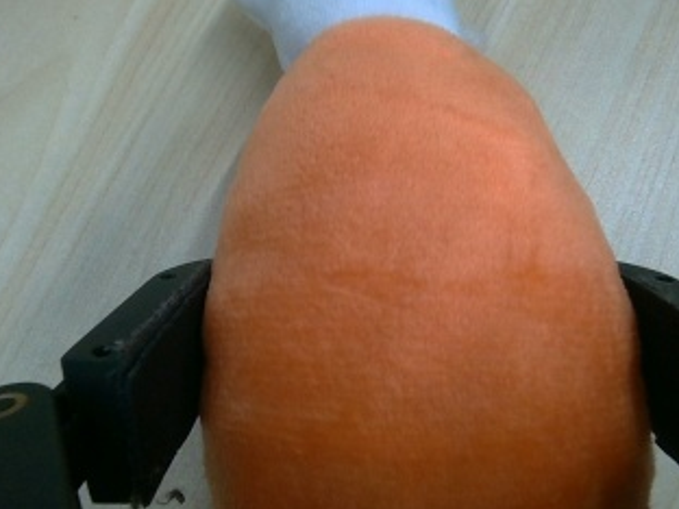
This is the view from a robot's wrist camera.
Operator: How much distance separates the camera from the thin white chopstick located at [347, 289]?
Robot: Not in the image.
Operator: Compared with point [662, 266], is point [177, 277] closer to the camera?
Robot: Yep.
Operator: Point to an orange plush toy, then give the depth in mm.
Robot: [416, 288], 69 mm
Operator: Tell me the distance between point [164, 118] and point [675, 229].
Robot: 131 mm.
